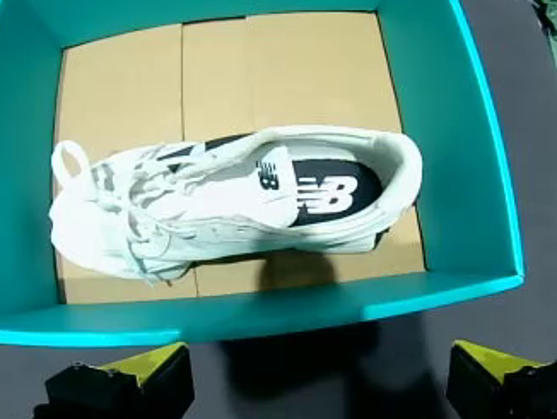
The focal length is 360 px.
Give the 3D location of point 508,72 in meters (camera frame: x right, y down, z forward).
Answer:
(0.284, -0.177, 0.367)

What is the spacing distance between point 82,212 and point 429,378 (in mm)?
345

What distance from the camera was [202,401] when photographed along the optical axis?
0.296 meters

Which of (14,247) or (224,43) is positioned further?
(224,43)

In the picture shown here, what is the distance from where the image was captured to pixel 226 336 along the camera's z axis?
17.5 centimetres

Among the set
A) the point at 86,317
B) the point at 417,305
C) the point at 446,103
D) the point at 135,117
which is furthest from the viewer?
the point at 135,117

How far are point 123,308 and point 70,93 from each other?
0.230 meters

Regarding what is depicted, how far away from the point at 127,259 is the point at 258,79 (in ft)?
0.667

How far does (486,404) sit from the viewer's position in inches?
3.04

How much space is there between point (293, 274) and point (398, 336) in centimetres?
11.8

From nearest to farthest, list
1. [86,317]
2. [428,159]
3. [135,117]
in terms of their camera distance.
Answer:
[86,317]
[428,159]
[135,117]

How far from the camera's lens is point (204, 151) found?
242mm

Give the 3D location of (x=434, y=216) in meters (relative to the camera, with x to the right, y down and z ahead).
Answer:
(0.134, 0.005, 0.292)

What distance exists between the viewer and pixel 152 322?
0.647 ft

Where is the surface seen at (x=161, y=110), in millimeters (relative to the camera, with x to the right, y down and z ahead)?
(-113, -94, 327)

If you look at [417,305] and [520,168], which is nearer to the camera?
[417,305]

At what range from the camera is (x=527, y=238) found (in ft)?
1.100

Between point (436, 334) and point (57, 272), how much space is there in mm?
375

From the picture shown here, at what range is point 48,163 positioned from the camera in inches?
12.24

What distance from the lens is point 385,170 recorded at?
0.252 meters

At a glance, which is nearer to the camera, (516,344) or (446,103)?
(446,103)

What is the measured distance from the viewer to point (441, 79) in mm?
249

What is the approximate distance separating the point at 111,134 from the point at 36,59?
0.387ft
